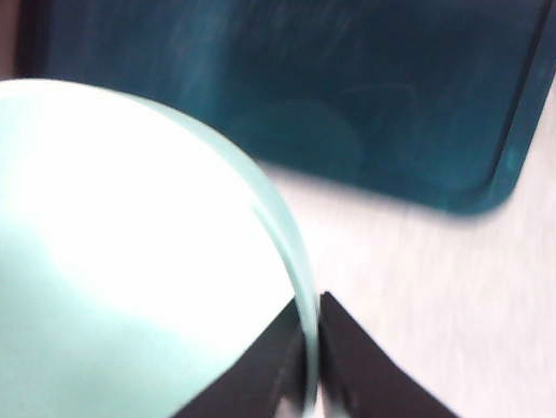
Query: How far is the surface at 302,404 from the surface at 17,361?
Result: 9.2 centimeters
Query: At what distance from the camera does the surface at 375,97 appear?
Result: 23.9 centimeters
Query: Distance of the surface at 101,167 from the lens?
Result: 13.4 centimeters
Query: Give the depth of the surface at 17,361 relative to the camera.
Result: 14.9 centimeters
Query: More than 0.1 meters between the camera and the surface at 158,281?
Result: Yep
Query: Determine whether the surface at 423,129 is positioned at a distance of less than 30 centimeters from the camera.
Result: Yep
